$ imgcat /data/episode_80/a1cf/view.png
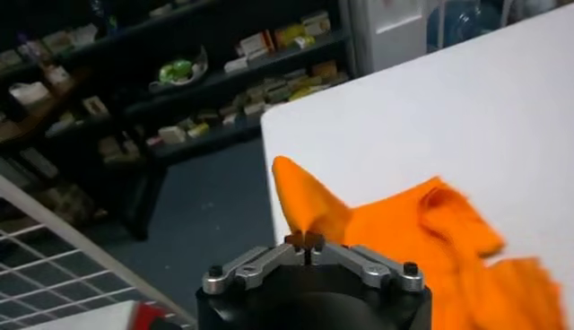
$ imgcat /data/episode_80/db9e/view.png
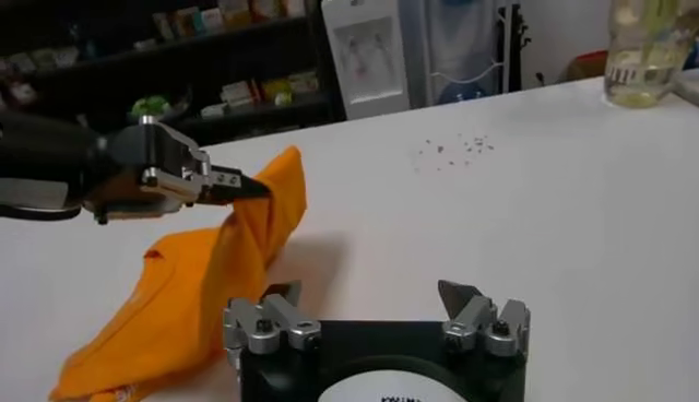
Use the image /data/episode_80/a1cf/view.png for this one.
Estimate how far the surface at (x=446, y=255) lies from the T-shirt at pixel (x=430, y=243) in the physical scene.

1.9 centimetres

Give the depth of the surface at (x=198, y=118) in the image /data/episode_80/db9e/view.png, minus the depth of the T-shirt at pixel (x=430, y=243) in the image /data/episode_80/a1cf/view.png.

156.3 centimetres

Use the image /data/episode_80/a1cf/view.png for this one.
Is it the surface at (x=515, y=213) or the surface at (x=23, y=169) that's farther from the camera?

The surface at (x=23, y=169)

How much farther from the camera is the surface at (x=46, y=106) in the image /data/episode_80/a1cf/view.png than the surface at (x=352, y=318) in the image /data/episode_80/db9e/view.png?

86.6 centimetres

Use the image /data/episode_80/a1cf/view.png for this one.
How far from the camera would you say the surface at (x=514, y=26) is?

56.1 centimetres

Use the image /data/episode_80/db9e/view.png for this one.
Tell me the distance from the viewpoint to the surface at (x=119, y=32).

186.8 centimetres

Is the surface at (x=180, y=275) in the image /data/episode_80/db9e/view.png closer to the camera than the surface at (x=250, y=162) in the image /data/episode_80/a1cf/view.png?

Yes

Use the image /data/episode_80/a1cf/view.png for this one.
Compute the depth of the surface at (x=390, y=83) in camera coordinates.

55.2 centimetres

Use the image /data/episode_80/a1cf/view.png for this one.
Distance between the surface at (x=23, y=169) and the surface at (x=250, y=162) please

157.5 centimetres

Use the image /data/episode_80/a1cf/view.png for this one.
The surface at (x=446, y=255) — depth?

30.6 centimetres

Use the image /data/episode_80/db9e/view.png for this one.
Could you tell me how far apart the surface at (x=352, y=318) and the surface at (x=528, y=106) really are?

45.7 centimetres

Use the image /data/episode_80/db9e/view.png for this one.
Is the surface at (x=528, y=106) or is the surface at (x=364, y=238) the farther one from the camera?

The surface at (x=528, y=106)

